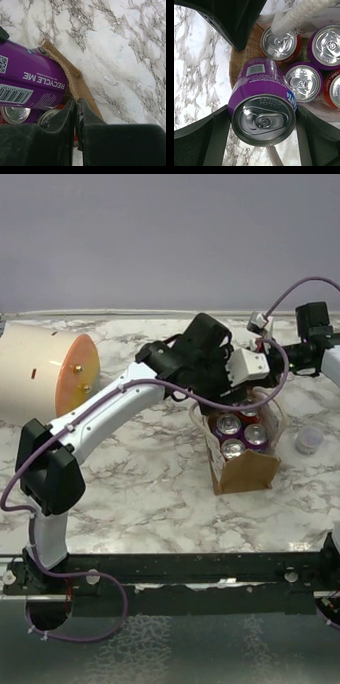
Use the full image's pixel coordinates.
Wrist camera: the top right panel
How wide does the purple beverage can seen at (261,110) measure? roughly 58 millimetres
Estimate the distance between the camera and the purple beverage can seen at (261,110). roughly 115 millimetres
